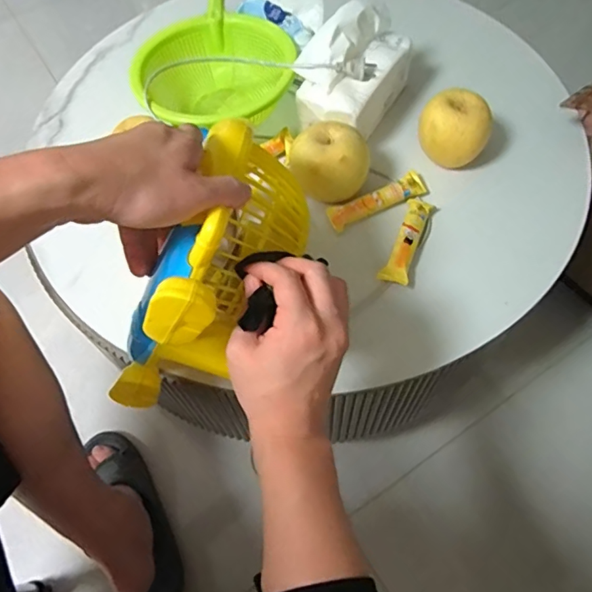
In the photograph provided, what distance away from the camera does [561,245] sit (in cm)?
61.0

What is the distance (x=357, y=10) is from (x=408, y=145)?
0.606 feet

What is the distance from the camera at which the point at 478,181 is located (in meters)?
0.676

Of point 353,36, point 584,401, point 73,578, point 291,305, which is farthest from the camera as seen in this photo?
point 584,401

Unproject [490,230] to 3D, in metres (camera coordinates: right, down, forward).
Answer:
(0.247, -0.083, 0.638)

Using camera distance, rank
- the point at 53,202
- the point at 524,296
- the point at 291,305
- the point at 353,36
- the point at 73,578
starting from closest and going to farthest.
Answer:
the point at 53,202 → the point at 291,305 → the point at 524,296 → the point at 353,36 → the point at 73,578

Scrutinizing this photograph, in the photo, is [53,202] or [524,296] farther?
[524,296]

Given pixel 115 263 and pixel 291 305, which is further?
pixel 115 263

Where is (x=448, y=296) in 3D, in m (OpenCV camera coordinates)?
(0.179, 0.000, 0.591)

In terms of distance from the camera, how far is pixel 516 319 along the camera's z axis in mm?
569

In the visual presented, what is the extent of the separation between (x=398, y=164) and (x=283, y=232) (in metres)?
0.313

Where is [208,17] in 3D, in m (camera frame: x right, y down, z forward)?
(-0.127, -0.405, 0.732)

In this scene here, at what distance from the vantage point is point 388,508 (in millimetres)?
786

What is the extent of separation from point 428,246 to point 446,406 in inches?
13.52

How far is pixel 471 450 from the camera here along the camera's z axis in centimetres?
81.0

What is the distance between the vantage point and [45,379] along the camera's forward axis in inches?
23.06

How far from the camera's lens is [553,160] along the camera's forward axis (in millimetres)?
680

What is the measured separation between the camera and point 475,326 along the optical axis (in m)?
0.568

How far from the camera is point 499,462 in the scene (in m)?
0.795

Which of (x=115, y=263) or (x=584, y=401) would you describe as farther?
(x=584, y=401)

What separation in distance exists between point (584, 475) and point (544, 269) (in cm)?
40.7

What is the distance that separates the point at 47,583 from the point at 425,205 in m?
0.764
